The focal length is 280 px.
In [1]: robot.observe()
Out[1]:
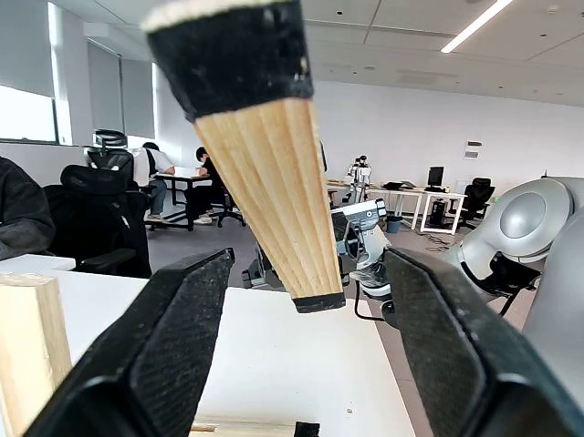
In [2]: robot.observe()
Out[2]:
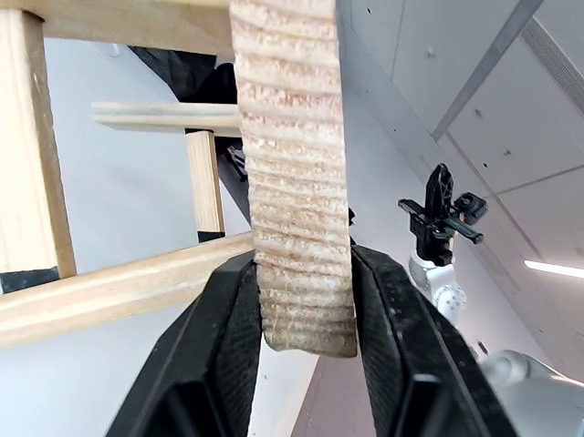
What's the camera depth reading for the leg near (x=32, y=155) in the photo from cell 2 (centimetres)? Approx. 11.1 cm.
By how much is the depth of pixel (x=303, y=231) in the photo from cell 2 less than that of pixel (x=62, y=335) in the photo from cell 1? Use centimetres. 8.7 cm.
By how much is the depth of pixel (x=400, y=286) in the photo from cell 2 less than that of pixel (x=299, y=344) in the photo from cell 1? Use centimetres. 42.2 cm.
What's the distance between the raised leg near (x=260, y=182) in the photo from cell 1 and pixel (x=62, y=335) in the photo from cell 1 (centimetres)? Approx. 17.3 cm.
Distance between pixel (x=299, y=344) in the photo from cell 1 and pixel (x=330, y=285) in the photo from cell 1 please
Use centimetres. Approx. 39.3 cm.
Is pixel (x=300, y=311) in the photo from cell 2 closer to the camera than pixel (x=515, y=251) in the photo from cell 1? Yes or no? Yes.
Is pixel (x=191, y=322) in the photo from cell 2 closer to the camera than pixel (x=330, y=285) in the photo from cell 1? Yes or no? Yes.
